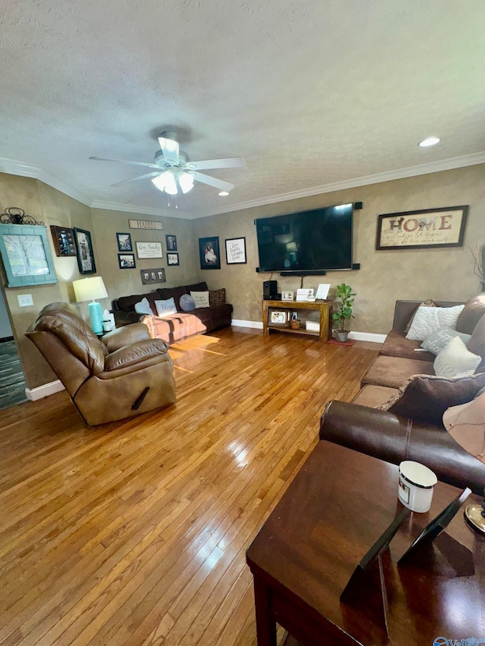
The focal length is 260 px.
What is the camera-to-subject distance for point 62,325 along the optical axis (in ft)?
6.68

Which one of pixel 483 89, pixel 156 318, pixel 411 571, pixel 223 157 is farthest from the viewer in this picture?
pixel 156 318

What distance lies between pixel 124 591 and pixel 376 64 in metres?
3.06

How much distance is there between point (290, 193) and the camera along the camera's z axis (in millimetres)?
4351

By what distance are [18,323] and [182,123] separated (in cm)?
255

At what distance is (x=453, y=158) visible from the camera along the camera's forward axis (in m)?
3.18

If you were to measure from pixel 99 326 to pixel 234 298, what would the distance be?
288cm

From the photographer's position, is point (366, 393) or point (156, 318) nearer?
point (366, 393)

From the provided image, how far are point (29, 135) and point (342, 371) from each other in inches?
149

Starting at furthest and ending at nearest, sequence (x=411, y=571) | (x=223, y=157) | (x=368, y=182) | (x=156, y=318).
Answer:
(x=156, y=318), (x=368, y=182), (x=223, y=157), (x=411, y=571)

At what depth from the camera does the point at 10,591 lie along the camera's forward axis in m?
1.15

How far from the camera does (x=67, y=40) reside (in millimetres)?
1255

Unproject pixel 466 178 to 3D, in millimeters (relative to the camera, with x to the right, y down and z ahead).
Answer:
(2768, -1790, 3225)

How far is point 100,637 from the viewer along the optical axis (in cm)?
99

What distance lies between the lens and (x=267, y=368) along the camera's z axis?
3.35 metres

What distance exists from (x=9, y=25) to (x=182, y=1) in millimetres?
796

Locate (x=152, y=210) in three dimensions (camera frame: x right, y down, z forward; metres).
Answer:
(-1.74, -2.18, 4.97)

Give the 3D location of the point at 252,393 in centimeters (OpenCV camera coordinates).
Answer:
(10, 75, 274)

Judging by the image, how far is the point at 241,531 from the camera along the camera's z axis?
4.49 ft

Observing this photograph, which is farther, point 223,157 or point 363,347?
point 363,347

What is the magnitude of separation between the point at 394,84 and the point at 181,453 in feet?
9.78

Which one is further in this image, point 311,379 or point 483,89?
point 311,379

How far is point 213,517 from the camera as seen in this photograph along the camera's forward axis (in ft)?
4.77
